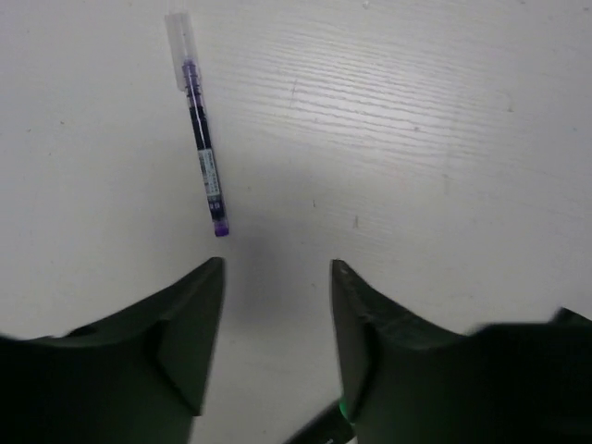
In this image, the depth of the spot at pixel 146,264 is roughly 26.1 cm.
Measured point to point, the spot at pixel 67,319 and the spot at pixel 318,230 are 20.3 cm apart.
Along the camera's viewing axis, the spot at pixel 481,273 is 25.0 cm out.
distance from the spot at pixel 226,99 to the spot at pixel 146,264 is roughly 12.9 cm
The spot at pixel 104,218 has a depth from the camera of 25.5 cm.
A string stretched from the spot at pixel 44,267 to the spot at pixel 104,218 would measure 6.3 cm.
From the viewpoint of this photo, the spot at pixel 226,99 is 23.4 cm away.
